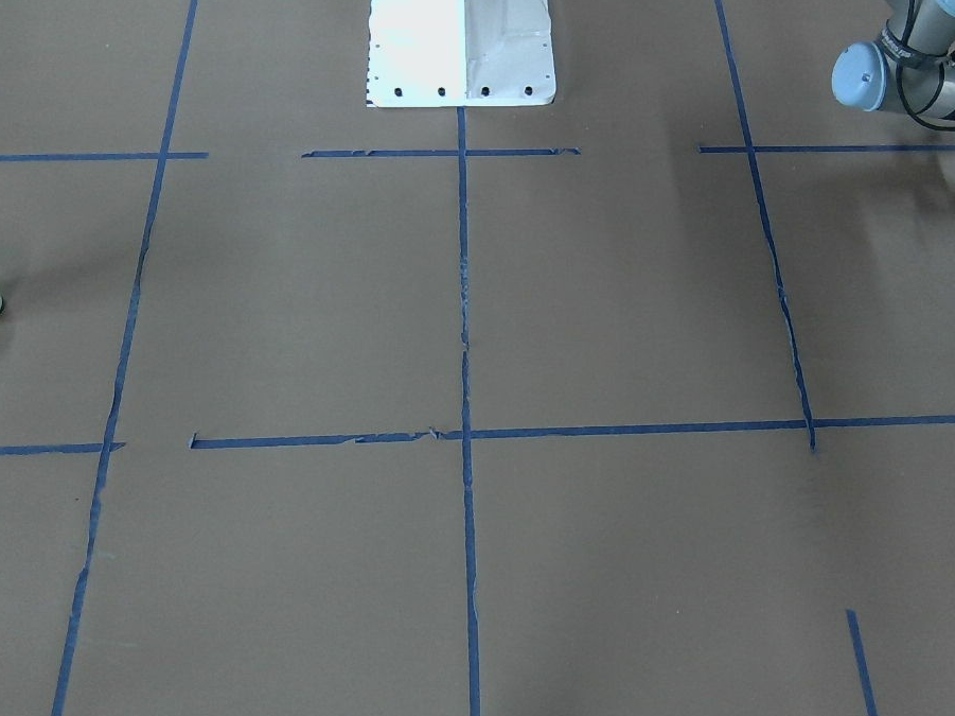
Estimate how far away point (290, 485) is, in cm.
80.6
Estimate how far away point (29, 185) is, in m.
0.947
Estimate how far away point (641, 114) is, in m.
1.039
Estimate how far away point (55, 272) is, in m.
0.896
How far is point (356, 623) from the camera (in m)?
0.752
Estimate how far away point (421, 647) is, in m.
0.746
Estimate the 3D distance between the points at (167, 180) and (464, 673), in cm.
71.5
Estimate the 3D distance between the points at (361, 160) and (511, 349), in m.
0.337
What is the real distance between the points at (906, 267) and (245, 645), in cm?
91.0
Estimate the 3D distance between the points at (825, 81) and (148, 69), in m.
0.975
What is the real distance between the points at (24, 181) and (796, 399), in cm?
101.4
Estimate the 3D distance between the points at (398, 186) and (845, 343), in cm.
60.6
